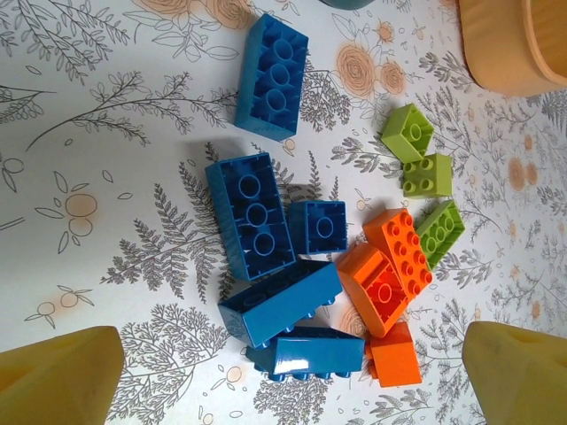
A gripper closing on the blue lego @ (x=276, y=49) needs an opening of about 3.6 centimetres.
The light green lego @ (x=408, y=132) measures 4.0 centimetres across.
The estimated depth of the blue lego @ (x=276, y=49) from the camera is 20.5 centimetres.
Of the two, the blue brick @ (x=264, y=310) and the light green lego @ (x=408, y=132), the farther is the light green lego.
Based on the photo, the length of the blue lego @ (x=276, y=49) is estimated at 6.8 centimetres.
